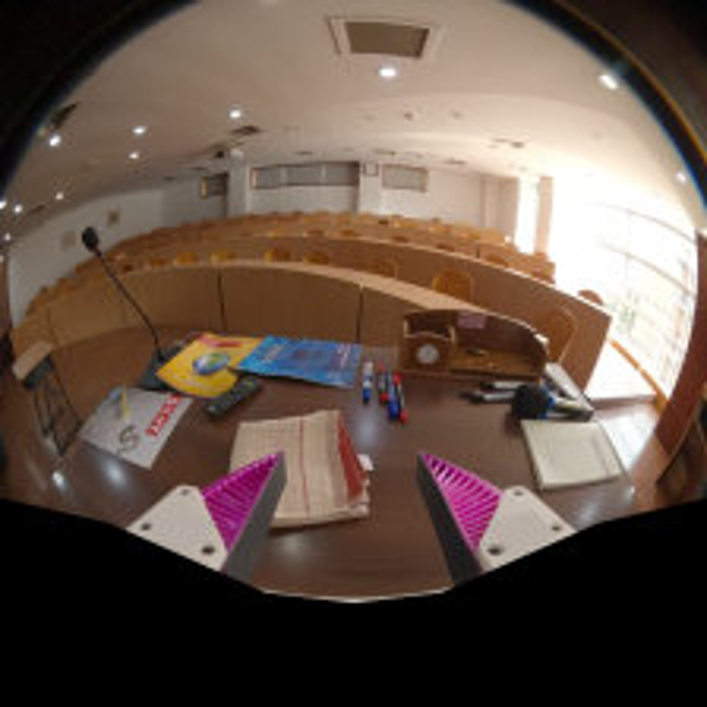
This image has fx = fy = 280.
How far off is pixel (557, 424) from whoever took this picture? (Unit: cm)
47.9 cm
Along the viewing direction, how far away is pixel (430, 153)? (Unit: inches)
159.9 in
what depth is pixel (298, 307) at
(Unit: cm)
242.5 cm
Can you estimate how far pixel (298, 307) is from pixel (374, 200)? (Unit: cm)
520.3 cm
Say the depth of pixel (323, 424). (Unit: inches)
17.0 in
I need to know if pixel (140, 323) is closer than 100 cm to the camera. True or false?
false
